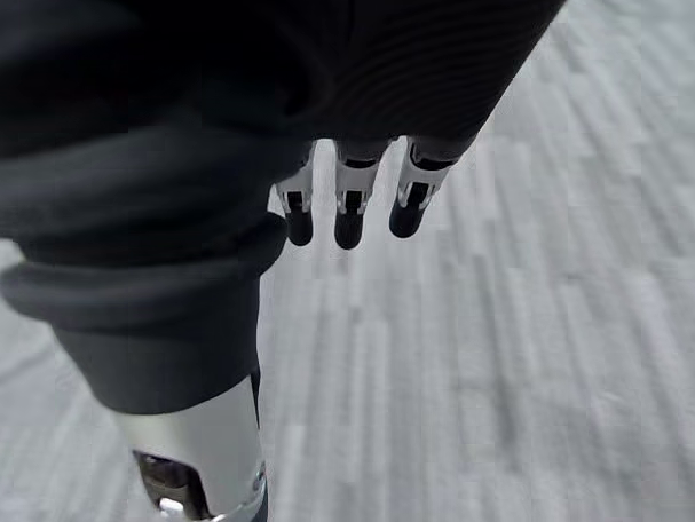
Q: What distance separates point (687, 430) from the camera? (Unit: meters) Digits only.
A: 0.485
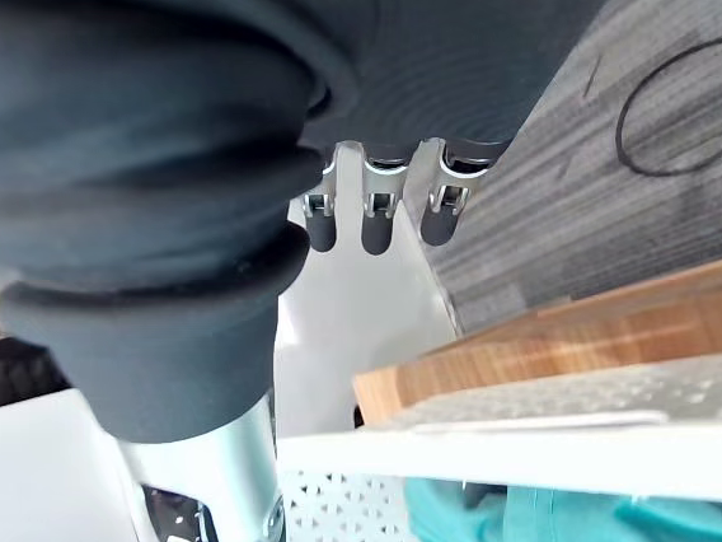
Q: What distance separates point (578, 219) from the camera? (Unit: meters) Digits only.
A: 0.601
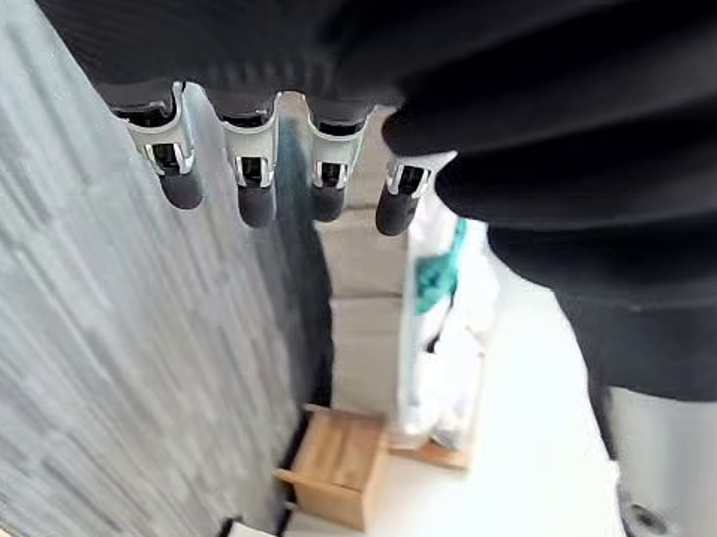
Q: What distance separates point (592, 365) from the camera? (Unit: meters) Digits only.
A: 0.091
